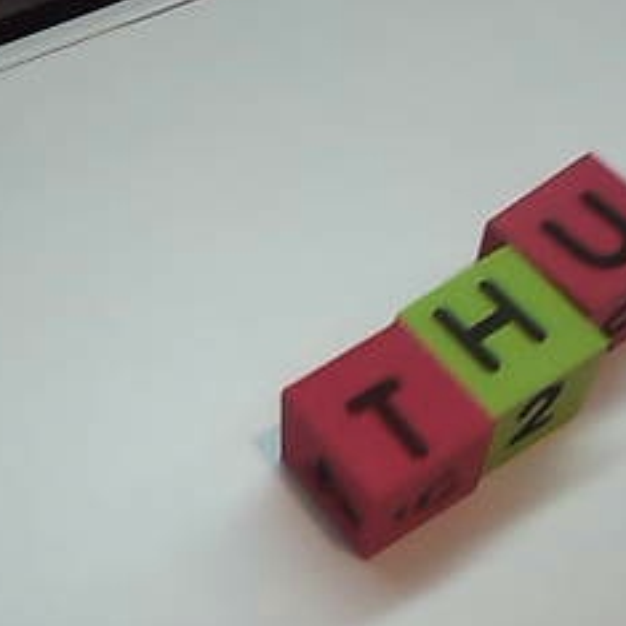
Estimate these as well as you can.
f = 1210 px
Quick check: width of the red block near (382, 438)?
Roughly 7 cm.
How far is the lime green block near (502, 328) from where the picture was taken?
41 cm, roughly.
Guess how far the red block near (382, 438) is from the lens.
I'd say 39 cm.
